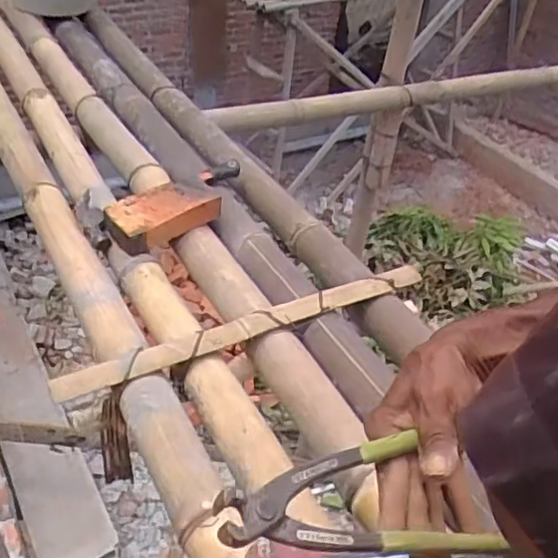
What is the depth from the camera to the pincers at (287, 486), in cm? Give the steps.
Edge pixels: (219, 539), (506, 539)
Actual span parallel to the image plane ≈ 18.1 cm
Span in the image = 506 − 219 = 287 px
Focal length ≈ 620 px
Depth = focal length × actual span / span in the image = 620 × 18.1 / 287 = 39.1 cm
